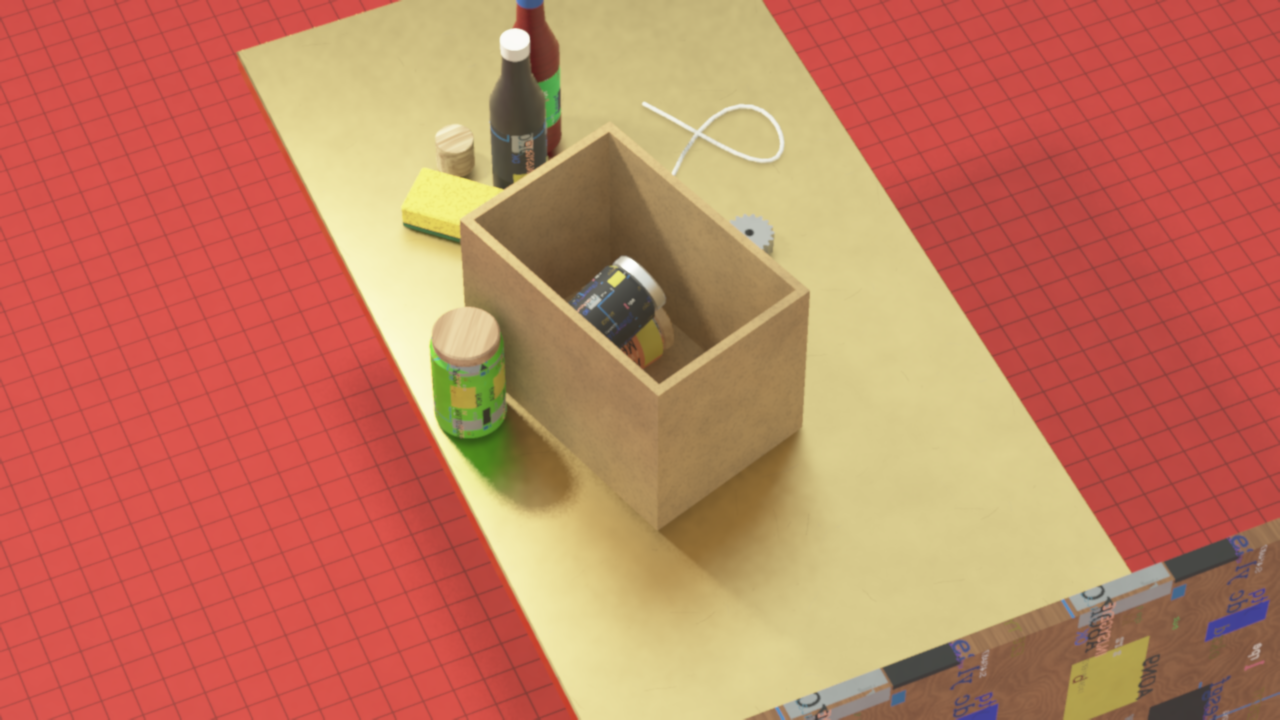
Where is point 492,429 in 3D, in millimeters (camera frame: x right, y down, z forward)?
(-152, 71, 3753)

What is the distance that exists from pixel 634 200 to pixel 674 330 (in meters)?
0.16

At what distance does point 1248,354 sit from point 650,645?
135.7 centimetres

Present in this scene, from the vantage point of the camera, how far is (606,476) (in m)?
3.71

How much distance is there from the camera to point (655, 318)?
376.8 centimetres

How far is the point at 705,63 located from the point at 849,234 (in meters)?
0.29

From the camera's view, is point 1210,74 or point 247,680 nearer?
point 247,680

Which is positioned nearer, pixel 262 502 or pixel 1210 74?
pixel 262 502

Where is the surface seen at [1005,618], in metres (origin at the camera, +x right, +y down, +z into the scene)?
(0.362, 0.256, 3.617)

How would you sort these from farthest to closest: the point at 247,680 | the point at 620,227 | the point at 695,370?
1. the point at 247,680
2. the point at 620,227
3. the point at 695,370

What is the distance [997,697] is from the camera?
3.06 m

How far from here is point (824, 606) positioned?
362.6 cm

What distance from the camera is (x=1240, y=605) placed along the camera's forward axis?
10.226 ft

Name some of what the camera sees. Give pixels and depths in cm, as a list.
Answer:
- sponge (442, 203): 391.6 cm
- jar (620, 301): 366.9 cm

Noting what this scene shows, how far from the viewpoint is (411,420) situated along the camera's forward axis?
4611 mm

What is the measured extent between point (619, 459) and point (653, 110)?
1.751ft

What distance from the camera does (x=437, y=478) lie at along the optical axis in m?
4.55

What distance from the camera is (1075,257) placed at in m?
4.78
